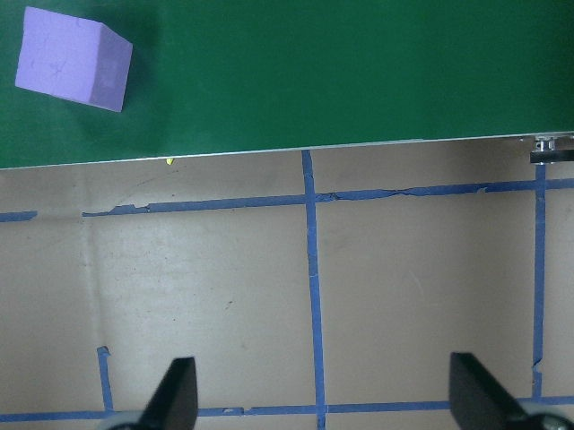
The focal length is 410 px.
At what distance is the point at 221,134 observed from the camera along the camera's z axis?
36.6 centimetres

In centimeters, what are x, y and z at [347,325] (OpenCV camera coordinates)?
(6.3, 12.4, 46.1)

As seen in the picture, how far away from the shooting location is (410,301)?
1.491 ft

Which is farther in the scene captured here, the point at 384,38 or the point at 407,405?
the point at 407,405

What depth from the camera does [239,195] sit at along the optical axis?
44.9 cm

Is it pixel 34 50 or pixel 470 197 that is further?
pixel 470 197

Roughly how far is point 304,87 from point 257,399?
0.349 meters

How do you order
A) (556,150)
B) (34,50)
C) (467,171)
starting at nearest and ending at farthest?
(34,50) → (556,150) → (467,171)

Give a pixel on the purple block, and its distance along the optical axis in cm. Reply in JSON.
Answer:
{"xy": [74, 60], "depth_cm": 31.9}

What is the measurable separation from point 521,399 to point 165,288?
0.419 meters

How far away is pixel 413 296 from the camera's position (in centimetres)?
45.4

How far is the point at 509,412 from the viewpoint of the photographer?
4.29 inches

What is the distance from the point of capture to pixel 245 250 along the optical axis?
1.496 ft

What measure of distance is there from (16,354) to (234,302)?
269mm

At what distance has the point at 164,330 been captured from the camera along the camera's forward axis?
47.2 centimetres

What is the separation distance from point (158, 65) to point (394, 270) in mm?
310

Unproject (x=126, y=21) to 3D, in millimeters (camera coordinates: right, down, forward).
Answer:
(-143, -168, 359)

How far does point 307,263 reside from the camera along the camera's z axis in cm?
45.5
